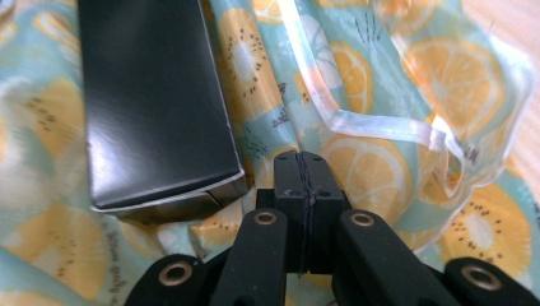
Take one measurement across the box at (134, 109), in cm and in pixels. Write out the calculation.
Physical size ~ 4.8 cm
Edges: (86, 113), (223, 104)
Size in the image = sqrt((223 - 86)**2 + (113 - 104)**2) = 137 px
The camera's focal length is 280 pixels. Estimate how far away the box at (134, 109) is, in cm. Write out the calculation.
Depth = focal length * physical size / size in the image = 280 * 4.8 / 137 = 9.8 cm
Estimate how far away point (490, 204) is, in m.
0.129
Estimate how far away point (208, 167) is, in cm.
9.1
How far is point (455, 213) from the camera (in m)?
0.121
